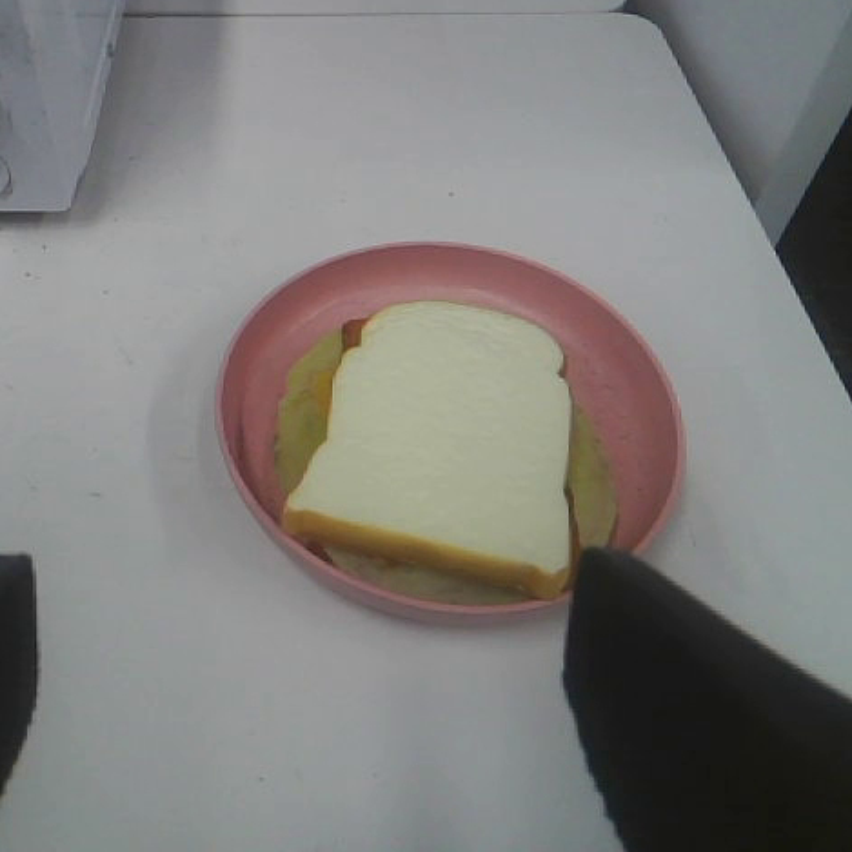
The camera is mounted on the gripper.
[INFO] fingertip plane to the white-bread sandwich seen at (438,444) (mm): 238
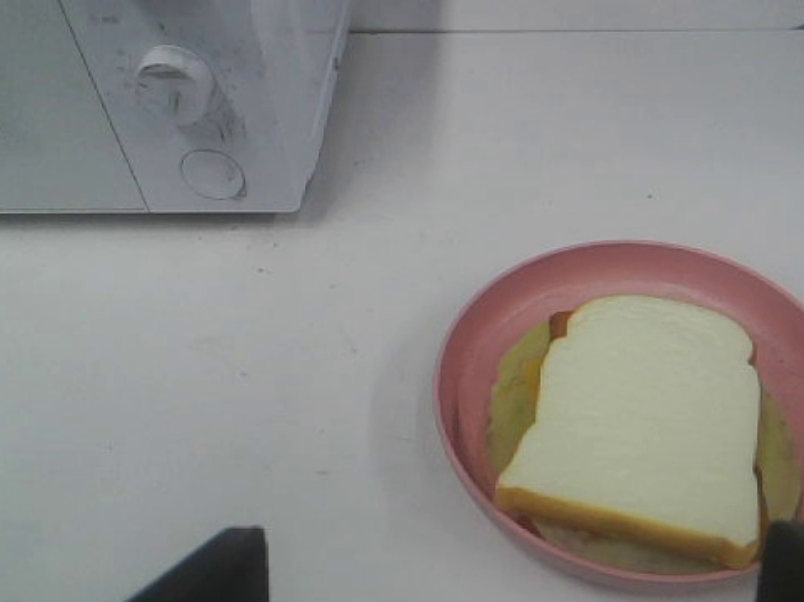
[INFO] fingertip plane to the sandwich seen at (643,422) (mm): 239
